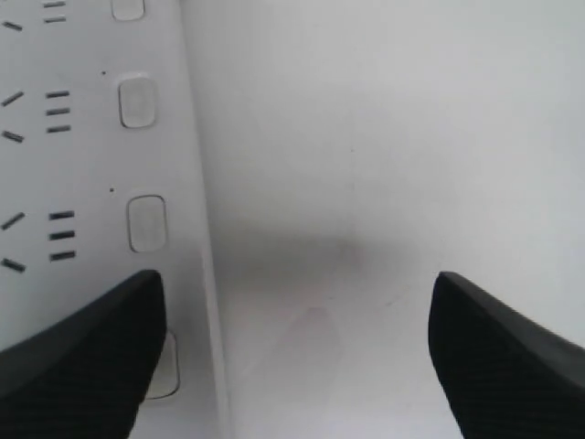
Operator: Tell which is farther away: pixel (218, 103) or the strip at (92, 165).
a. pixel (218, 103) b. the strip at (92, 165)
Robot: a
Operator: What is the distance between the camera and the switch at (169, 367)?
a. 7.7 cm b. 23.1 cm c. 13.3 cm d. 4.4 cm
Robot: c
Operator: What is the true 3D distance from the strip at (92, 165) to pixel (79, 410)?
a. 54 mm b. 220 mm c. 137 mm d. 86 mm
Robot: d
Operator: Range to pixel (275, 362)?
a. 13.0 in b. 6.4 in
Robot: b
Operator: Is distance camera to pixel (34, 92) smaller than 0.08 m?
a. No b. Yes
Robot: a
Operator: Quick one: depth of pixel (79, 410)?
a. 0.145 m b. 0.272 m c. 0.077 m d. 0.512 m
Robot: c
